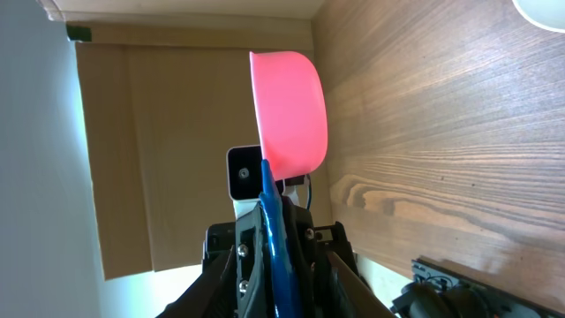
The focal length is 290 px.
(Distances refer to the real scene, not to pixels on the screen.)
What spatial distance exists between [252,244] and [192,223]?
0.793m

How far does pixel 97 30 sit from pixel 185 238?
67.4 cm

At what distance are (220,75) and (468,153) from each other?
733 mm

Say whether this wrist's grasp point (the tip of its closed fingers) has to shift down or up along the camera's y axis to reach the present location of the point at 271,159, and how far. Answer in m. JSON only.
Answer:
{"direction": "up", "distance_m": 0.034}

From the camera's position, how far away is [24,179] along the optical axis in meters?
1.648

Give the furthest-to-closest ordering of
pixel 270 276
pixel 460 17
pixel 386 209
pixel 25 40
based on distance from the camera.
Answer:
pixel 25 40 > pixel 386 209 > pixel 460 17 > pixel 270 276

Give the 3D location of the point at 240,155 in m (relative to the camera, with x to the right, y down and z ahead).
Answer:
(-0.030, -0.003, 0.224)

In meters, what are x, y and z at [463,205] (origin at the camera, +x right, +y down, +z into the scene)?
(0.326, 0.083, 0.505)

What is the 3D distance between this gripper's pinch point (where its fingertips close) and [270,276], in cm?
0.8

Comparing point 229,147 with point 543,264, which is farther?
point 229,147

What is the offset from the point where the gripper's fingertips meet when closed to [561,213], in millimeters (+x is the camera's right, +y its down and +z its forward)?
(366, 36, 274)

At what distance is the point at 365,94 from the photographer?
0.748 meters

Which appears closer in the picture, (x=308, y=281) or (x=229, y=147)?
(x=308, y=281)

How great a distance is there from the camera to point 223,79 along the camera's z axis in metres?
0.937

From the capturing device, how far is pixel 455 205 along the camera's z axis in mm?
518

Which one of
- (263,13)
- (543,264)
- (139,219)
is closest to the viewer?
(543,264)

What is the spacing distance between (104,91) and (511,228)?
1.007m

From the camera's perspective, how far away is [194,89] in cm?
91.2

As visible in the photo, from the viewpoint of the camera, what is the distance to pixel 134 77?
864 millimetres

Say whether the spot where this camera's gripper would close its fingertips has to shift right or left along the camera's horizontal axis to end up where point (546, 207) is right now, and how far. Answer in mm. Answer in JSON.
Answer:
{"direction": "right", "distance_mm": 361}

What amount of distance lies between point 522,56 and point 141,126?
0.893 m

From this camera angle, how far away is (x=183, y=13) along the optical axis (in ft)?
2.853

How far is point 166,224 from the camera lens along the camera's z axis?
882 mm

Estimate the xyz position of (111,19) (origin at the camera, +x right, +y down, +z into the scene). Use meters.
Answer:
(-0.490, -0.405, 0.828)

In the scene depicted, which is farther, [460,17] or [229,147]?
[229,147]

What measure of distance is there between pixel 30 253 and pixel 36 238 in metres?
0.086

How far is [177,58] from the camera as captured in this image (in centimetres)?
89.9
